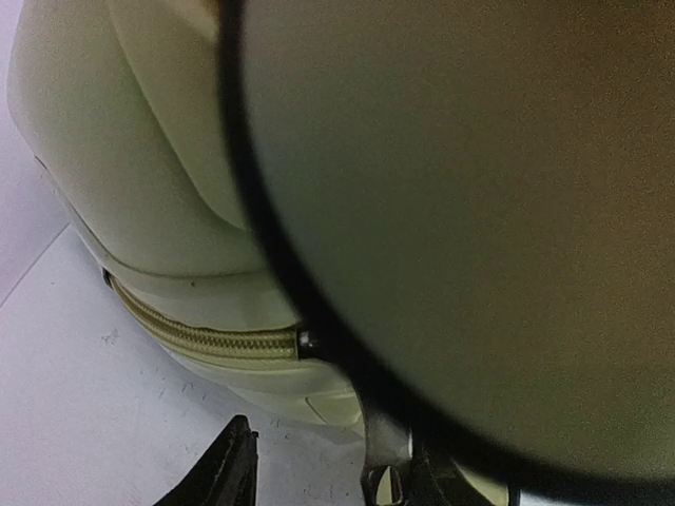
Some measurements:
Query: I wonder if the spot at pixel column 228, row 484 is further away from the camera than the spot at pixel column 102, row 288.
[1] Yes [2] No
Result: [2] No
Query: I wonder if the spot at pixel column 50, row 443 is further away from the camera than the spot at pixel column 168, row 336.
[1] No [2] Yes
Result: [2] Yes
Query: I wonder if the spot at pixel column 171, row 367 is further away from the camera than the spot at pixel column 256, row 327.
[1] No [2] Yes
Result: [2] Yes
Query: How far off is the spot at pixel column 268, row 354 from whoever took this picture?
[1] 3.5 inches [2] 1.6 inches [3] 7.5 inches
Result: [1] 3.5 inches
